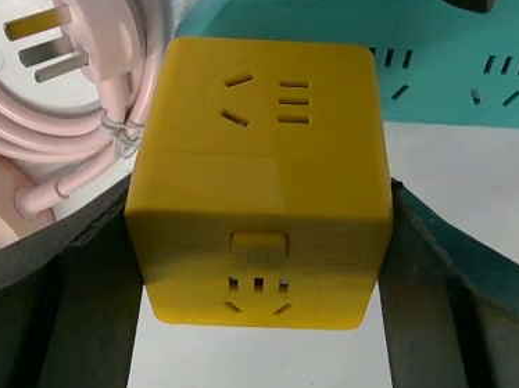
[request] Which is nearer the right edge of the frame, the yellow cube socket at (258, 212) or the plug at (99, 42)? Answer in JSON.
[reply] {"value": "the yellow cube socket"}
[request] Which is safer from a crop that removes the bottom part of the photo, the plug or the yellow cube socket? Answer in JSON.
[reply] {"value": "the plug"}
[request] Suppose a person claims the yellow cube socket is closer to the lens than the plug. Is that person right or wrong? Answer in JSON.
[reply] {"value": "right"}
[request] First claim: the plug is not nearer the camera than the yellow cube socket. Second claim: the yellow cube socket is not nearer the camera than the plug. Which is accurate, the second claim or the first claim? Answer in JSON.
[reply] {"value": "the first claim"}
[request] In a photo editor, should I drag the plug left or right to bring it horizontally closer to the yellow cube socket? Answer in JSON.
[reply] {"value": "right"}
